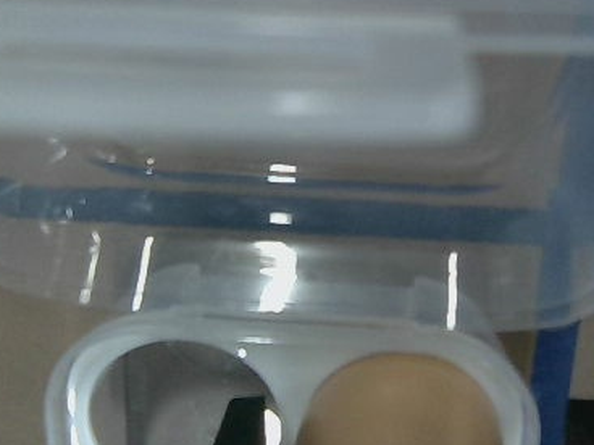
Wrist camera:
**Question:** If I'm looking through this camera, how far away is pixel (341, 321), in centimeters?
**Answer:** roughly 14.5 centimeters

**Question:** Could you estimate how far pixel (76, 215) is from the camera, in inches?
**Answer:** roughly 7.1 inches

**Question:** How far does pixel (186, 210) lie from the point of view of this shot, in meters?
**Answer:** roughly 0.176 meters

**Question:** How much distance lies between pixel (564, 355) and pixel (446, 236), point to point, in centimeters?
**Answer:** roughly 4.4 centimeters

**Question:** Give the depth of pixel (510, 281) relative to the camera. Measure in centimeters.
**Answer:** roughly 17.4 centimeters

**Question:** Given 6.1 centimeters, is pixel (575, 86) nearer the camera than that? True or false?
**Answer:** false

